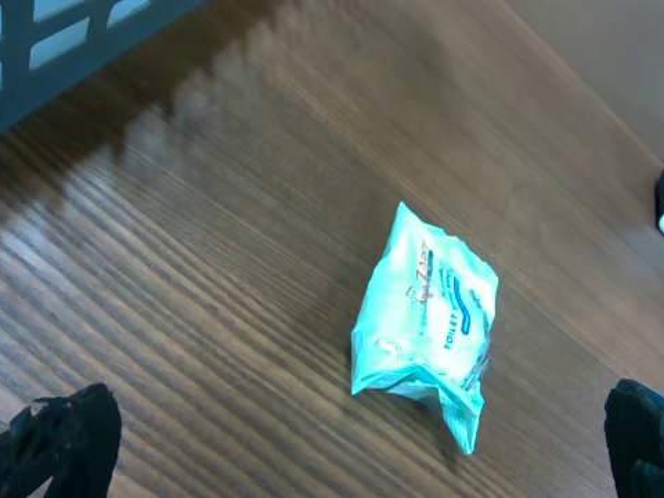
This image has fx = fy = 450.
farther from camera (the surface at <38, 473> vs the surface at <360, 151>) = the surface at <360, 151>
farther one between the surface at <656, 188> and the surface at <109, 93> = the surface at <656, 188>
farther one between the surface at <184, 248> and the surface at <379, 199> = the surface at <379, 199>
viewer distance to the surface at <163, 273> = 20 cm
